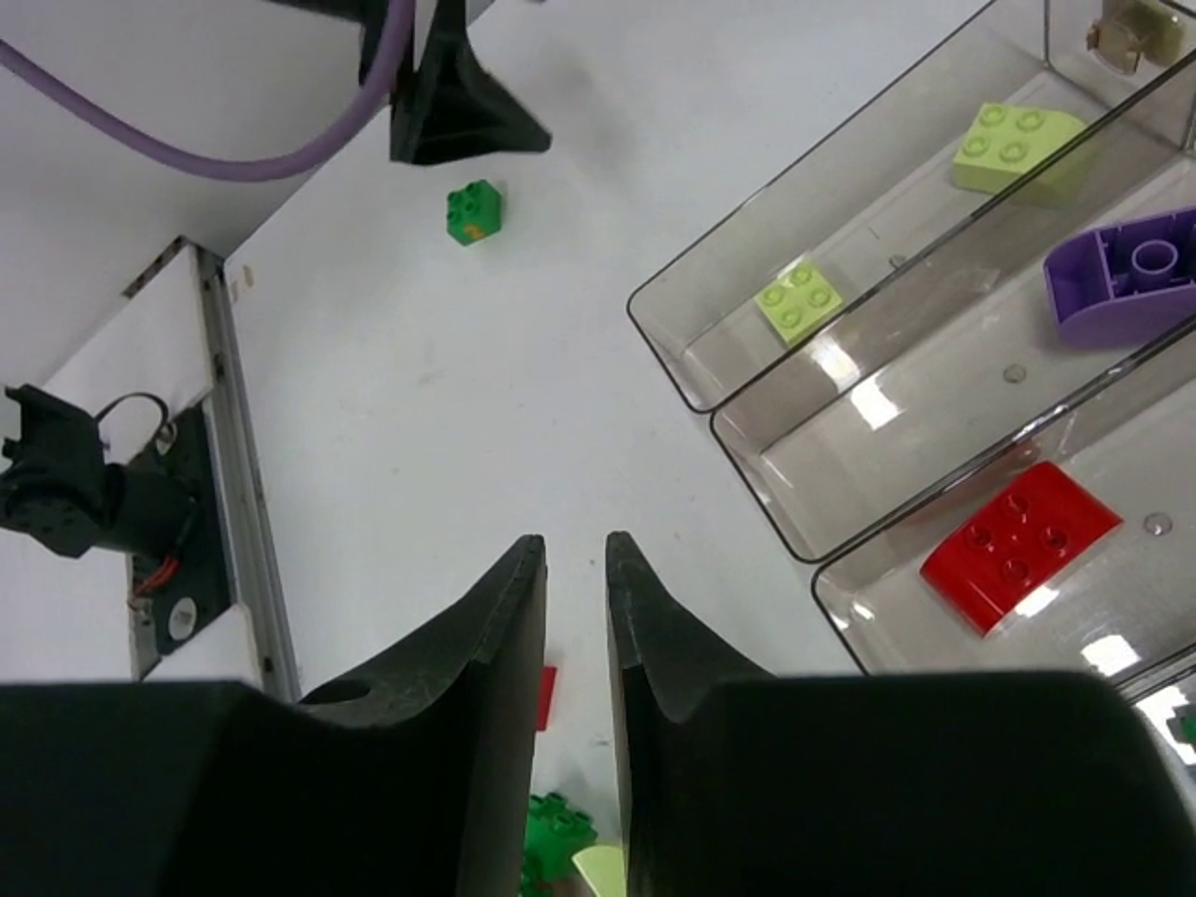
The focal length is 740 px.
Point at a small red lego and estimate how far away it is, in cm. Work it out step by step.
Pixel: (1036, 527)
Opposite edges: (948, 599), (1082, 489)
Size in pixels = √((1082 - 948)² + (599 - 489)²) = 173 px
Real size ≈ 5.9 cm
Depth = focal length × real size / size in pixels = 740 × 5.9 / 173 = 25.2 cm
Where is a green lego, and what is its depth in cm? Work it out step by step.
Pixel: (475, 206)
Opposite edges: (448, 225), (501, 199)
Size in pixels = √((501 - 448)² + (225 - 199)²) = 59 px
Real size ≈ 4.0 cm
Depth = focal length × real size / size in pixels = 740 × 4.0 / 59 = 50.2 cm
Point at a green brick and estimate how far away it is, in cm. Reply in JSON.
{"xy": [1011, 139], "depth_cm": 32.1}
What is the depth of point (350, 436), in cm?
51.1
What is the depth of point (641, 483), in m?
0.38
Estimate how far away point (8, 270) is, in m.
0.68
